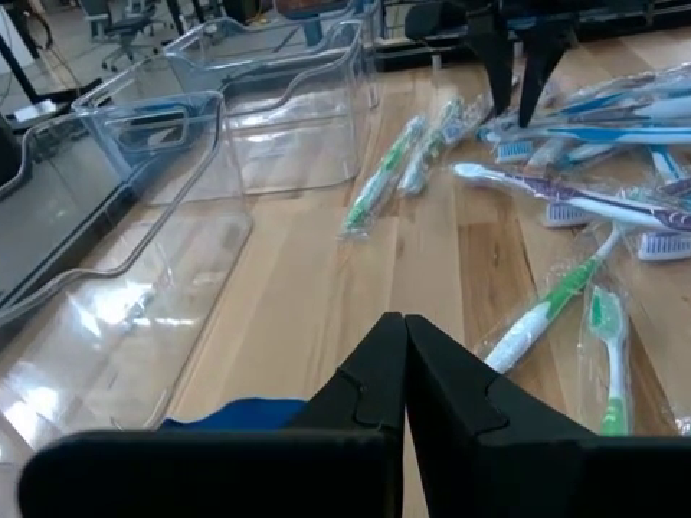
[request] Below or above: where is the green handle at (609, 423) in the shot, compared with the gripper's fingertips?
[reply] Below
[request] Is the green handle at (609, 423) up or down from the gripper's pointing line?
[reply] Down
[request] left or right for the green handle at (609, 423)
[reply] Right
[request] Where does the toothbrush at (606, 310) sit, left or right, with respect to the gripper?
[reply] Right
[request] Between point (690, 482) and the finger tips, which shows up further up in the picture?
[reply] The finger tips
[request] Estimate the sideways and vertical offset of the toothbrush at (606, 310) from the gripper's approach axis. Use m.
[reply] Right 0.119m, down 0.052m
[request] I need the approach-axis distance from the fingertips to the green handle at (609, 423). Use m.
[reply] 0.071m
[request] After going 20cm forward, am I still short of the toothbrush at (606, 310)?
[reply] No
